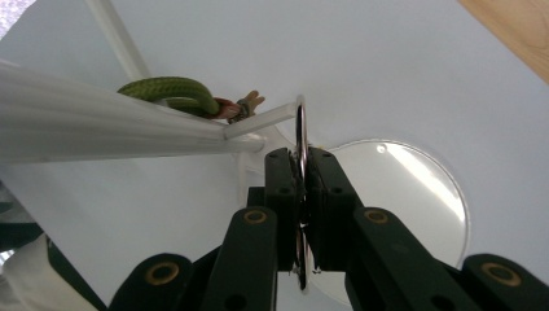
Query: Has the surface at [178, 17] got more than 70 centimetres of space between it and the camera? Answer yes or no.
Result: No
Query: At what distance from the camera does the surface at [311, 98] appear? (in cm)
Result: 28.7 centimetres
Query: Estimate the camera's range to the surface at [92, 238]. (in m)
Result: 0.334 metres
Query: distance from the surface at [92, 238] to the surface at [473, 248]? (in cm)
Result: 41.3 centimetres
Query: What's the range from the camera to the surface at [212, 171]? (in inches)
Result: 12.1 inches
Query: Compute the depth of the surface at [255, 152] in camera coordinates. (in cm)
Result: 28.6 centimetres
